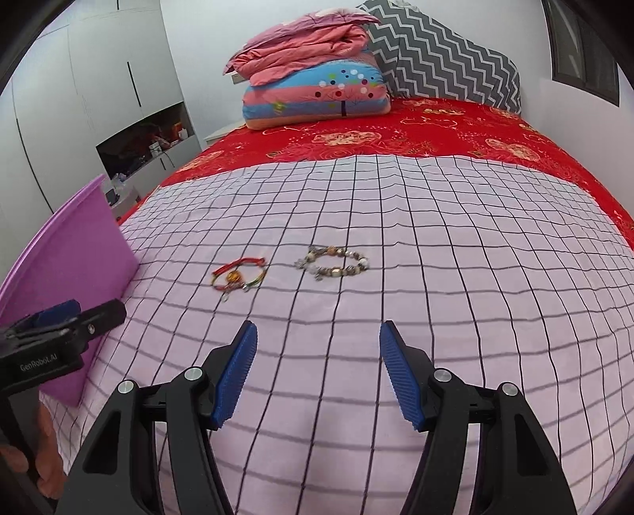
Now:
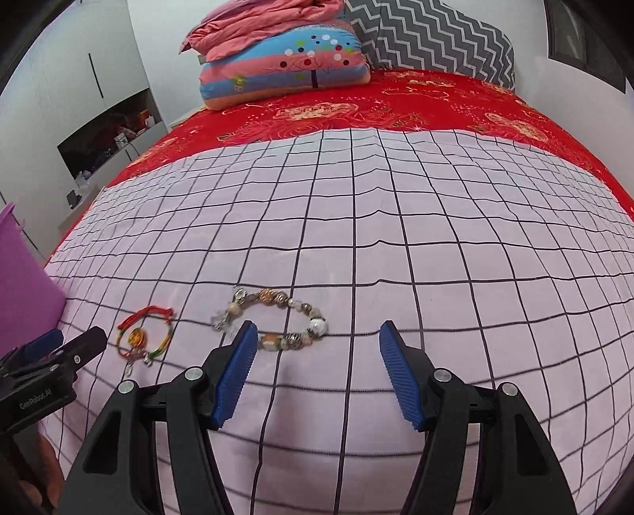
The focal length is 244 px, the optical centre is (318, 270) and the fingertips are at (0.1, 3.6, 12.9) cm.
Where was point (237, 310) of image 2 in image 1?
[312, 257]
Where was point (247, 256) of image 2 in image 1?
[315, 231]
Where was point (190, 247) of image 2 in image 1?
[269, 226]
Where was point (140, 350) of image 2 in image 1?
[238, 283]
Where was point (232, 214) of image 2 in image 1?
[298, 207]
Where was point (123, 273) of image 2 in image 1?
[210, 242]
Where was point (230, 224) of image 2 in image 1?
[298, 213]
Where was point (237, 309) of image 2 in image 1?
[312, 257]
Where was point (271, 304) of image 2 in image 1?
[334, 254]
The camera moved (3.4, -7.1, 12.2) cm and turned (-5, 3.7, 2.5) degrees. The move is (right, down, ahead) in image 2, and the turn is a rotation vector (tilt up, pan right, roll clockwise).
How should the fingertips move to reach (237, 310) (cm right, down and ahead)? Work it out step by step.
In image 1: (312, 257)
Lens distortion: small
Corrected for the turn = (312, 257) rotated by (5, -3.7, -2.5) degrees = (295, 236)
Parallax in y = 236 - 310 = -74 px
Pixels from centre = 236 - 270 = -34 px
Depth = (focal length * move down - pixels from centre * move ahead) / parallax = (244 * (-7.1) - (-34) * 12.2) / (-74) = (-1732.4 - (-414.8)) / (-74) = -1317.6 / (-74) = 17.8 cm
Right of the camera: about -6.2 cm
Down from the camera: about 3.1 cm
Offset = (right, down, depth) - fingertips = (-6.2, 3.1, 17.8) - (0.1, 3.6, 12.9) = (-6.3, -0.5, 4.9) cm
Between the fingers? no
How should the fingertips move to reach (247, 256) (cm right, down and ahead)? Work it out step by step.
In image 1: (315, 231)
Lens distortion: small
Corrected for the turn = (315, 231) rotated by (5, -3.7, -2.5) degrees = (297, 209)
Parallax in x = 297 - 247 = 50 px
Pixels from centre = 297 - 318 = -21 px
Depth = (focal length * move right - pixels from centre * move ahead) / parallax = (244 * 3.4 - (-21) * 12.2) / 50 = (829.6 - (-256.2)) / 50 = 1085.8 / 50 = 21.7 cm
Right of the camera: about -6.5 cm
Down from the camera: about -1.3 cm
Offset = (right, down, depth) - fingertips = (-6.5, -1.3, 21.7) - (0.1, 3.6, 12.9) = (-6.6, -4.9, 8.8) cm
Between the fingers? no
